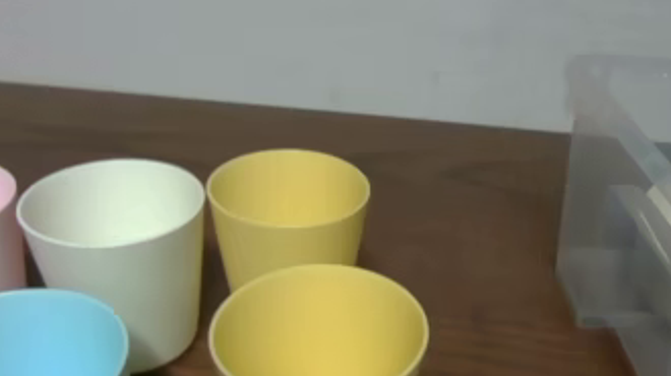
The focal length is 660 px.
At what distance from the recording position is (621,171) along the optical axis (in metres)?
0.273

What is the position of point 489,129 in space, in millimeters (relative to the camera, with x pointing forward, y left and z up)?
(598, -142, 54)

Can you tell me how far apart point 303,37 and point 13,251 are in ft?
1.084

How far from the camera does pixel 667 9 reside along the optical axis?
528 mm

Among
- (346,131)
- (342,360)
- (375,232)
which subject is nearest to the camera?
(342,360)

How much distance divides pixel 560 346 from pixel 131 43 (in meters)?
0.449

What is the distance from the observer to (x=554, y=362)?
337 mm

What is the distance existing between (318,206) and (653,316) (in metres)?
0.176

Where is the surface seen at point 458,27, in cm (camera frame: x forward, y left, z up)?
(56.2, -10.6, 13.6)

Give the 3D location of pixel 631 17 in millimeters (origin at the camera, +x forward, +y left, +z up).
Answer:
(535, -250, 146)

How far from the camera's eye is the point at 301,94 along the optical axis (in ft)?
2.005

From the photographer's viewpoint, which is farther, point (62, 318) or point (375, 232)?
point (375, 232)

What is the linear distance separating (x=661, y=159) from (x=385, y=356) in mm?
135

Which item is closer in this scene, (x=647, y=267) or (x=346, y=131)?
(x=647, y=267)

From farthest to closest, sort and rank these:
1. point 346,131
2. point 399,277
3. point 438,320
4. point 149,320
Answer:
point 346,131 → point 399,277 → point 438,320 → point 149,320

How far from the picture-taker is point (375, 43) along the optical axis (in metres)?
0.580

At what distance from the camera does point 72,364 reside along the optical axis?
26.0 centimetres

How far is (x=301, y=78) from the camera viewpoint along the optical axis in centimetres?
60.4

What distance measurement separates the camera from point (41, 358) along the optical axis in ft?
0.855

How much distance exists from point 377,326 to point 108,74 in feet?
1.476

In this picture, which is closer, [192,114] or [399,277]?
[399,277]

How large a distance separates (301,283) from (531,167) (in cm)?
32.5

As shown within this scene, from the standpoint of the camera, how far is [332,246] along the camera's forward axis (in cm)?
30.3
